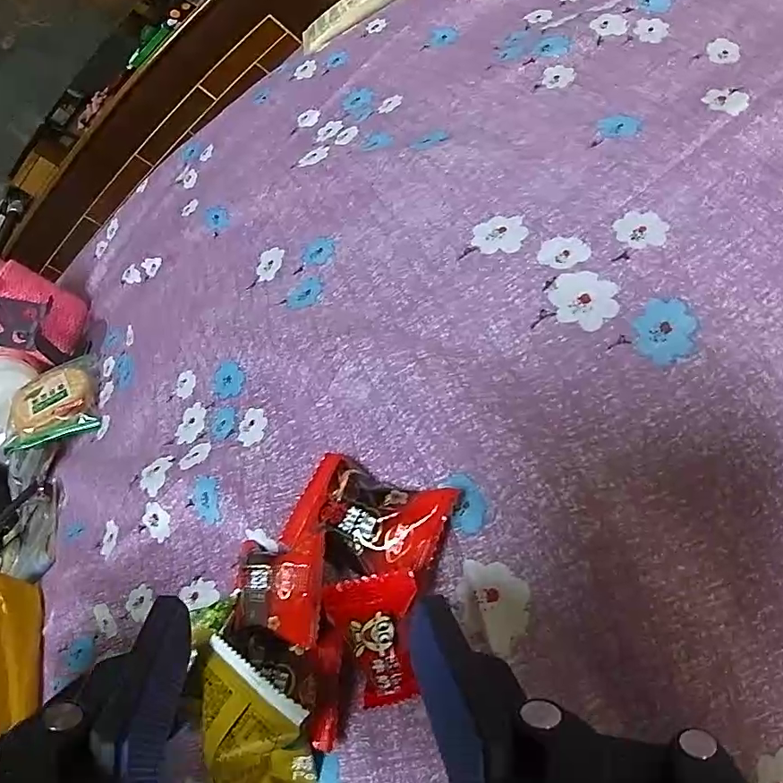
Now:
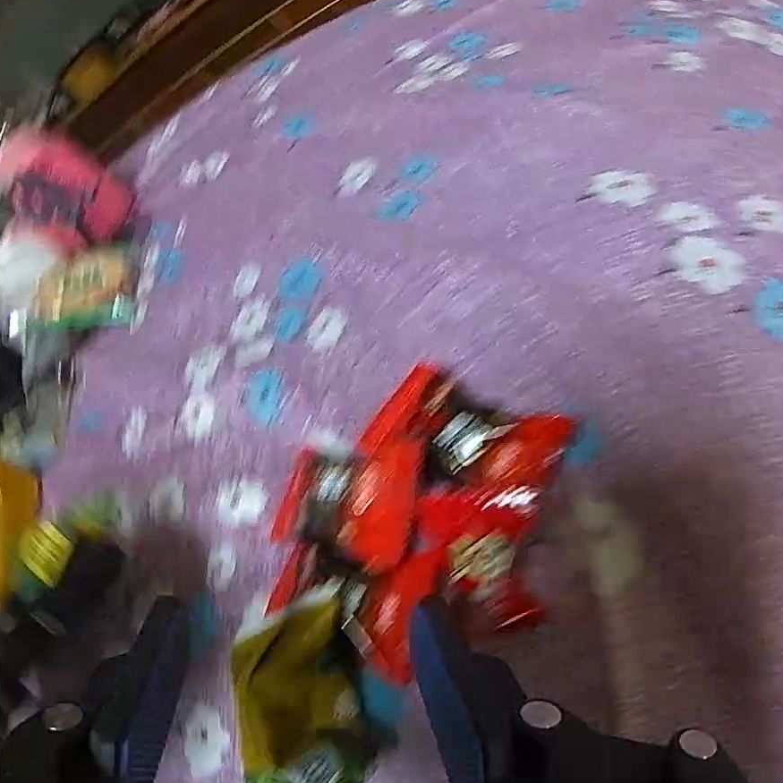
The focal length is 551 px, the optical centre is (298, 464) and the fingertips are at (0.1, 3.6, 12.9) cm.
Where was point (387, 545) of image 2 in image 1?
[304, 629]
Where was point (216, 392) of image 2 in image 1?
[168, 496]
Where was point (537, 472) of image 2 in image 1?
[428, 546]
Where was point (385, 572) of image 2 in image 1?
[304, 654]
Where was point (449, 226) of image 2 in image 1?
[349, 306]
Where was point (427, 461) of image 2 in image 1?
[332, 549]
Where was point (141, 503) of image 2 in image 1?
[120, 607]
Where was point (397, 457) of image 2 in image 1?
[311, 547]
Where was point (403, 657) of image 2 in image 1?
[328, 724]
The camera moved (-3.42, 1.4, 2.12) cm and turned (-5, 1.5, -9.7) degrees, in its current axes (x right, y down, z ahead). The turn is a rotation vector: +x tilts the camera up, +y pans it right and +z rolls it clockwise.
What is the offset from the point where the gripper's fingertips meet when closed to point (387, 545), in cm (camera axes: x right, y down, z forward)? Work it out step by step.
In image 1: (304, 629)
Lens distortion: small
Corrected for the turn = (304, 629) rotated by (5, -1.5, 9.7) degrees = (266, 576)
Disparity in x = 266 - 387 = -121 px
Pixels from centre = 266 - 298 = -32 px
Depth = (focal length * move right - pixels from centre * move ahead) / disparity = (551 * (-3.42) - (-32) * 2.12) / (-121) = (-1884.42 - (-67.84)) / (-121) = -1816.58 / (-121) = 15.0 cm
Right of the camera = (x - centre x) * depth / focal length = (387 - 298) * 15.0 / 551 = 2.4 cm
Down from the camera = (y - centre y) * depth / focal length = (545 - 464) * 15.0 / 551 = 2.2 cm
From the fingertips = (right, down, depth) - fingertips = (2.4, 2.2, 15.0) - (0.1, 3.6, 12.9) = (2.3, -1.4, 2.1) cm
Is that point where the fingertips would close? no
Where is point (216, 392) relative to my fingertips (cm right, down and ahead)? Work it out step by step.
In image 1: (168, 496)
Lens distortion: small
Corrected for the turn = (168, 496) rotated by (5, -1.5, 9.7) degrees = (153, 424)
Disparity in x = 153 - 216 = -63 px
Pixels from centre = 153 - 298 = -145 px
Depth = (focal length * move right - pixels from centre * move ahead) / disparity = (551 * (-3.42) - (-145) * 2.12) / (-63) = (-1884.42 - (-307.4)) / (-63) = -1577.02 / (-63) = 25.0 cm
Right of the camera = (x - centre x) * depth / focal length = (216 - 298) * 25.0 / 551 = -3.7 cm
Down from the camera = (y - centre y) * depth / focal length = (392 - 464) * 25.0 / 551 = -3.3 cm
From the fingertips = (right, down, depth) - fingertips = (-3.7, -3.3, 25.0) - (0.1, 3.6, 12.9) = (-3.8, -6.9, 12.1) cm
Is that point where the fingertips would close? no
